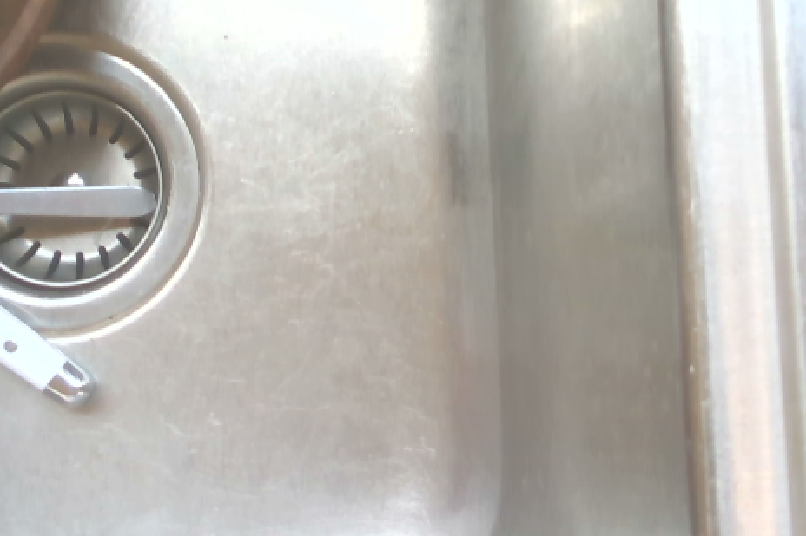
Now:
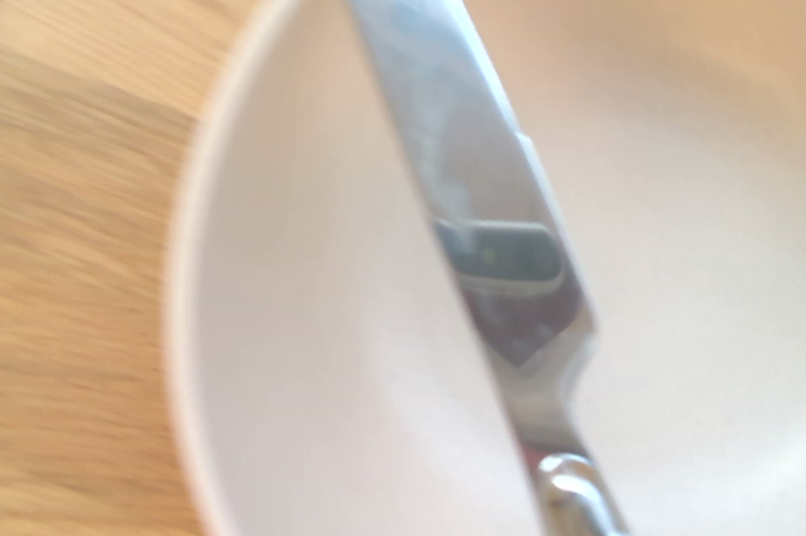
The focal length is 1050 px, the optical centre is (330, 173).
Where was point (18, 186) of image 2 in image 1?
out of view
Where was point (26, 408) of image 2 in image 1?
out of view
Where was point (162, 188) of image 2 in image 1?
out of view
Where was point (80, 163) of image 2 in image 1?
out of view
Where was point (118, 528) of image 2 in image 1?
out of view
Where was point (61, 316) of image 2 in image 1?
out of view
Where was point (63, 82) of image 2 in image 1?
out of view
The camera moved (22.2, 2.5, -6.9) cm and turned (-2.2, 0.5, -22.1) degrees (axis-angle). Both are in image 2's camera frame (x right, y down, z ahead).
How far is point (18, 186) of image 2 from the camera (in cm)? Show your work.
In image 1: out of view, so can't triangulate
Depth by eye ≈ 28.2 cm
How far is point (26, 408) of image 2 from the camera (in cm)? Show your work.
In image 1: out of view, so can't triangulate
Depth by eye ≈ 28.2 cm
